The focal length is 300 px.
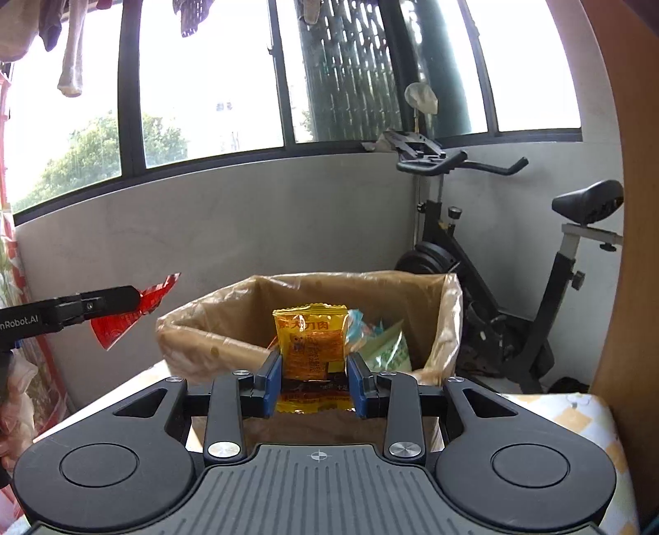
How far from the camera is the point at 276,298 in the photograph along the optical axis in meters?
0.449

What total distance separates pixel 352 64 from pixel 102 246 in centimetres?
163.5

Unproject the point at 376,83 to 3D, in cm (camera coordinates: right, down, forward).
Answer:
(36.3, -121.9, 152.2)

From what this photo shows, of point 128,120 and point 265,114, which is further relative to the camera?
point 265,114

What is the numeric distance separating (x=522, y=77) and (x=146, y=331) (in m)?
1.978

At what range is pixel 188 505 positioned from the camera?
0.130 feet

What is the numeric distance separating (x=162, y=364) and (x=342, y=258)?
3.222 feet

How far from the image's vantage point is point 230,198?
3.900ft

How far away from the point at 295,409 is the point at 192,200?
1.184 m

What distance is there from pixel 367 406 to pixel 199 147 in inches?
56.65

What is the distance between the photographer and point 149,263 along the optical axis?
3.683ft

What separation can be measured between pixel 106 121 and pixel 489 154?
5.572 ft

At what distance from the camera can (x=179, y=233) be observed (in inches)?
45.02

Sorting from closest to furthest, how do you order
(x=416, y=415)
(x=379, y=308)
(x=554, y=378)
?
(x=416, y=415)
(x=379, y=308)
(x=554, y=378)

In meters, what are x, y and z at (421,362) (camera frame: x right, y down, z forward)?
(0.127, 0.092, 0.348)

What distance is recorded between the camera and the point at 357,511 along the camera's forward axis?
4.1 cm

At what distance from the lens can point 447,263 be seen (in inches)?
43.32

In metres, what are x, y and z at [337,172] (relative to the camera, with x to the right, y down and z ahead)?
(0.098, -0.520, 1.334)

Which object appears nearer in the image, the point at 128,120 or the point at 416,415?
the point at 416,415

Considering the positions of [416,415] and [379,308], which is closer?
[416,415]

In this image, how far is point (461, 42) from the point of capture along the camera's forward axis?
104.8 centimetres

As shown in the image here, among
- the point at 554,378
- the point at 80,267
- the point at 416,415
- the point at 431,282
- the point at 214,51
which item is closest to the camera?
the point at 416,415

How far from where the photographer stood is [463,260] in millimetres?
1033
